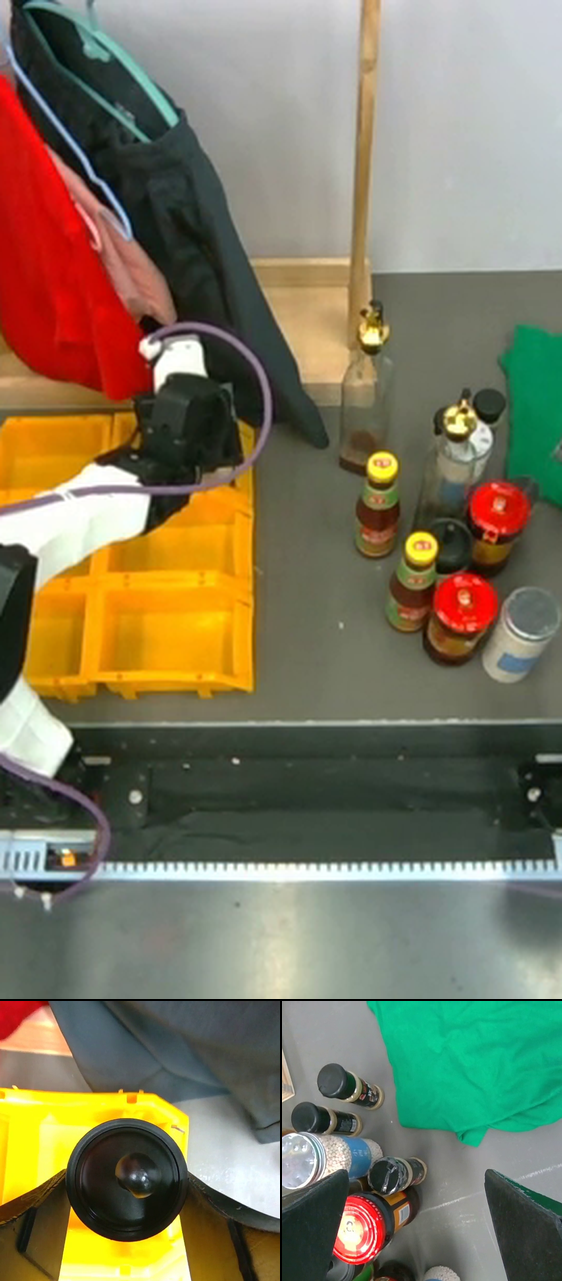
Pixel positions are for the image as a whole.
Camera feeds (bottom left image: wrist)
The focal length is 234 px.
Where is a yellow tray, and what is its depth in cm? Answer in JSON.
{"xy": [18, 1156], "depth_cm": 22.3}
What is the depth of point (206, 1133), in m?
0.24
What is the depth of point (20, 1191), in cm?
22.0
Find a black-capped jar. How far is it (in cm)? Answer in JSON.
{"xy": [126, 1180], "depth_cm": 9.7}
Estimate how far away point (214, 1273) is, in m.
0.09
